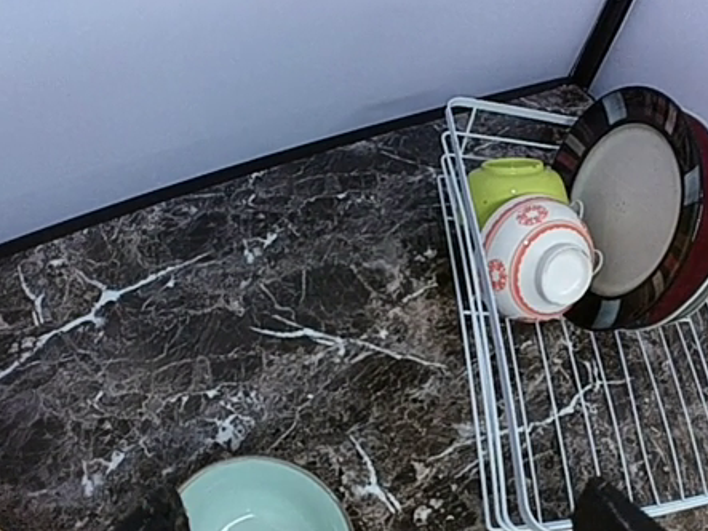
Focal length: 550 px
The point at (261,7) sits 0.458m from the camera.
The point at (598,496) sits 0.085m from the camera.
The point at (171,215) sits 0.519m from the camera.
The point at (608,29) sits 0.771m from the camera.
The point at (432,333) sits 0.487m from the camera.
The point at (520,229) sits 0.416m from the camera.
